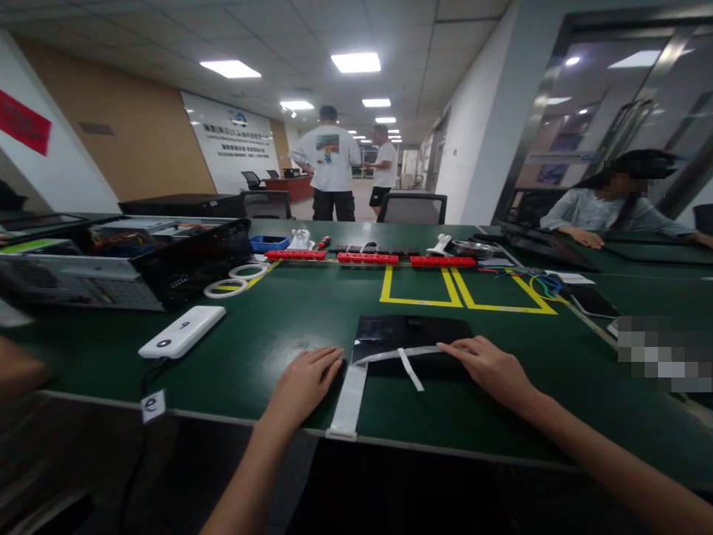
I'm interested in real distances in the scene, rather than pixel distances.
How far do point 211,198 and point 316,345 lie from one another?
1.204m

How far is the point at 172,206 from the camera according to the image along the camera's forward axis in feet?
3.773

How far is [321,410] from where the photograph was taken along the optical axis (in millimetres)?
321

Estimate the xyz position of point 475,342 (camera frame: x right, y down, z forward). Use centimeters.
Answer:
(17.4, 14.6, 34.1)

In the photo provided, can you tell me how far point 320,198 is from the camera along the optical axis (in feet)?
9.099

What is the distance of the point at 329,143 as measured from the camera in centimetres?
235.6

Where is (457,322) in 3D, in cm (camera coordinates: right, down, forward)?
(20.0, 14.4, 46.3)

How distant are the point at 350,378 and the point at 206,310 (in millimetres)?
348

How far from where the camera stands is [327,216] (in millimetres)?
3046

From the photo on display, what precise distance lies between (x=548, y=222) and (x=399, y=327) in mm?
1298

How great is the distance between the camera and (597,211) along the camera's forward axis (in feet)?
4.070

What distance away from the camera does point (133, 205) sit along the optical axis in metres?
1.127

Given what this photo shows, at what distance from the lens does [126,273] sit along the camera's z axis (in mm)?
467

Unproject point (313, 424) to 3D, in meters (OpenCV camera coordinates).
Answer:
(-0.055, 0.266, 0.304)

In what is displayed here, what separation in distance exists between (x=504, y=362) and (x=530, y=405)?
6.3 centimetres

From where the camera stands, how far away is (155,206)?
1.145m
